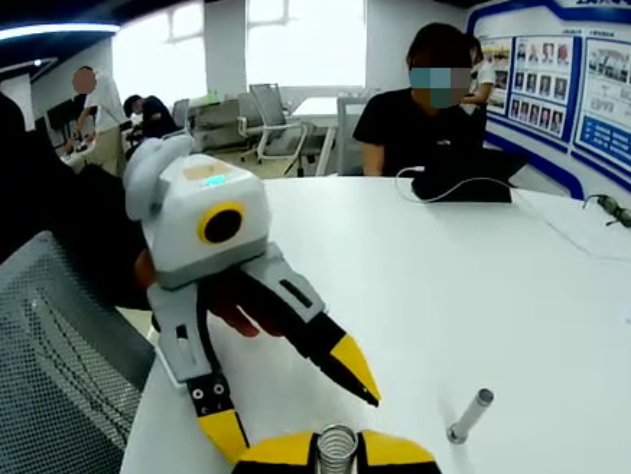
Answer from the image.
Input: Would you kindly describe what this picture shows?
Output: A gripper with yellow-tipped fingers is being held over a white table in an office, where a person in a black shirt sits across the table and others are in the background.
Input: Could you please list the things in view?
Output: Grippers, white table, small metal cylinder, coiled metal part, mesh chairs, people, dark laptop or tablet, white cable, glasses, windows, wall display boards
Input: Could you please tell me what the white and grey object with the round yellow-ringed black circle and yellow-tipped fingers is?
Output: A hand-held gripper
Input: Any idea how far the spot located at (337,444) is from point (394,205)? Answer in metres.
Output: 0.46
